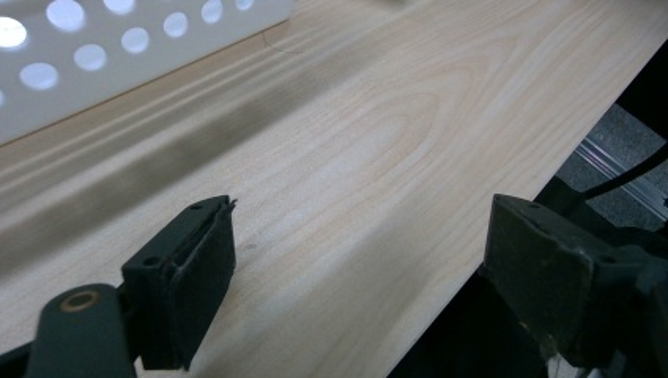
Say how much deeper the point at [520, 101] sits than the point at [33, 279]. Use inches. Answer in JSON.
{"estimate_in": 2.9}

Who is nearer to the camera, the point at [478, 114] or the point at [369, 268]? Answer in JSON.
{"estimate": "point at [369, 268]"}

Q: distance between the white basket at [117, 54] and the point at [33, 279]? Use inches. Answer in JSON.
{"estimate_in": 2.9}

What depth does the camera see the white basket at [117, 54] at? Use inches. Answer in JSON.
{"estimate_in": 4.5}

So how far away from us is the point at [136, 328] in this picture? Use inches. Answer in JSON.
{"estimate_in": 2.4}

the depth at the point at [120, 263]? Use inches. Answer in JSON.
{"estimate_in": 4.0}

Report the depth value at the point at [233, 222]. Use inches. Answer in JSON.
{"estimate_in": 4.5}

